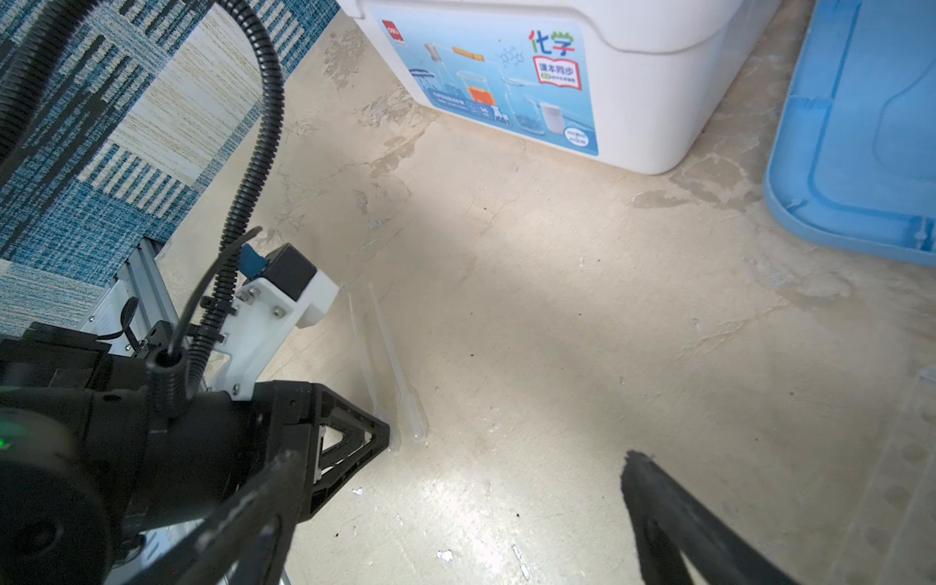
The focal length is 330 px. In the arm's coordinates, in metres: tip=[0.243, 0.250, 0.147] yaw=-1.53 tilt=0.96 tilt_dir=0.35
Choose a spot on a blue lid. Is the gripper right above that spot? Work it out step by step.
Blue lid: pixel (849, 184)
Where the gripper would land: (545, 460)
Gap right in the image ≈ 0.184 m
Gap up in the image ≈ 0.131 m
Image right, in the arm's axes = (cos(yaw), sin(yaw)) = (cos(-1.53), sin(-1.53)) = (0.041, -0.999)
Image up, in the arm's axes = (-sin(yaw), cos(yaw)) = (0.999, 0.041)
Move = gap right × image right + gap up × image up = 0.184 × (0.041, -0.999) + 0.131 × (0.999, 0.041) = (0.138, -0.178) m
Goal = tip + move = (0.243, 0.250) + (0.138, -0.178) = (0.381, 0.072) m
Distance to move = √(0.138² + (-0.178)²) = 0.225 m
Lined up (within 0.02 m)? 0.225 ≥ 0.02, so no
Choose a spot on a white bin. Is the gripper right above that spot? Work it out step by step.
White bin: pixel (602, 78)
Where the gripper would land: (545, 460)
Gap right in the image ≈ 0.066 m
Gap up in the image ≈ 0.169 m
Image right, in the arm's axes = (cos(yaw), sin(yaw)) = (cos(-1.53), sin(-1.53)) = (0.041, -0.999)
Image up, in the arm's axes = (-sin(yaw), cos(yaw)) = (0.999, 0.041)
Move = gap right × image right + gap up × image up = 0.066 × (0.041, -0.999) + 0.169 × (0.999, 0.041) = (0.172, -0.059) m
Goal = tip + move = (0.243, 0.250) + (0.172, -0.059) = (0.415, 0.191) m
Distance to move = √(0.172² + (-0.059)²) = 0.182 m
Lined up (within 0.02 m)? 0.182 ≥ 0.02, so no
